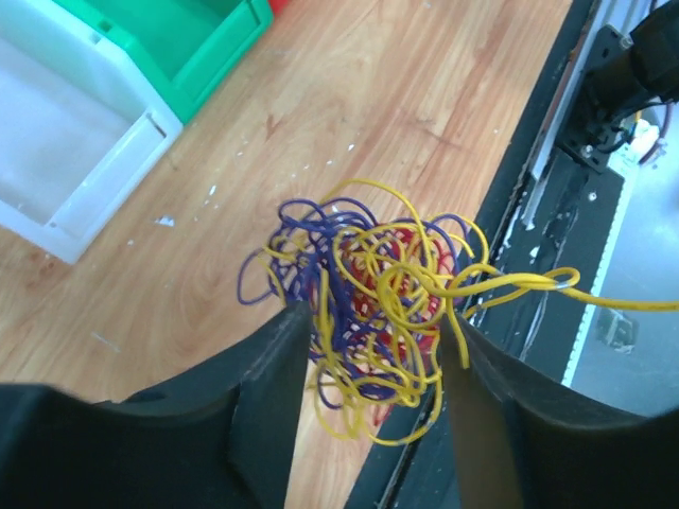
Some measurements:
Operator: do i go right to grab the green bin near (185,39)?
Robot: no
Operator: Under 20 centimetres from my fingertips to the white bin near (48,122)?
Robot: no
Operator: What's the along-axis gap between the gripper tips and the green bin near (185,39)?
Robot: about 28.6 centimetres
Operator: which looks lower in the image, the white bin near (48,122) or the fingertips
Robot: the fingertips
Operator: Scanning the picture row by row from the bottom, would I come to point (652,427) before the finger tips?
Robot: yes
